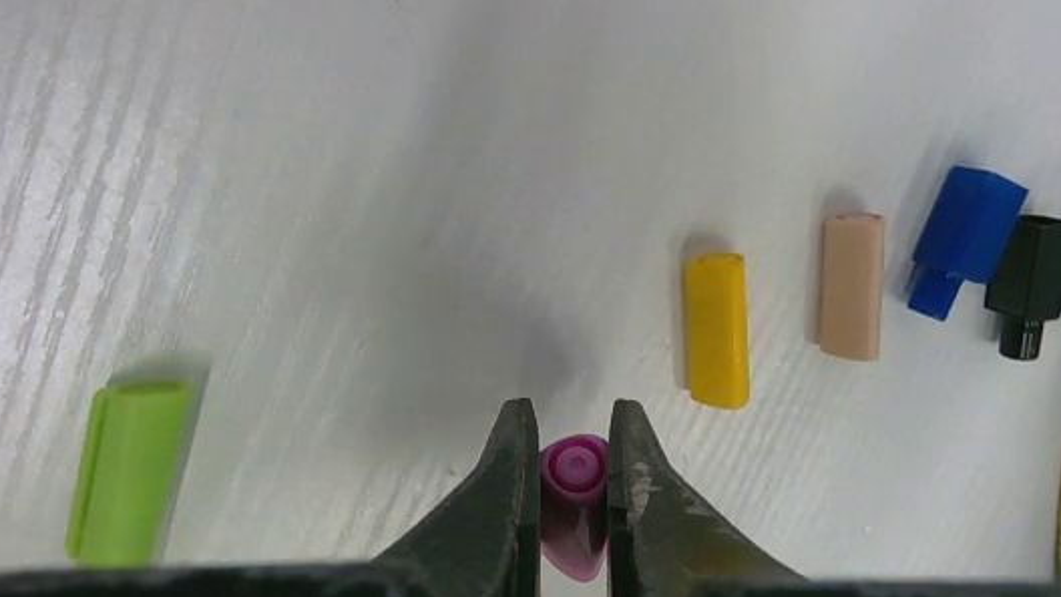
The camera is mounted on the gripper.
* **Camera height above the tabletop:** 140 mm
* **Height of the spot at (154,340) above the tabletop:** 0 mm
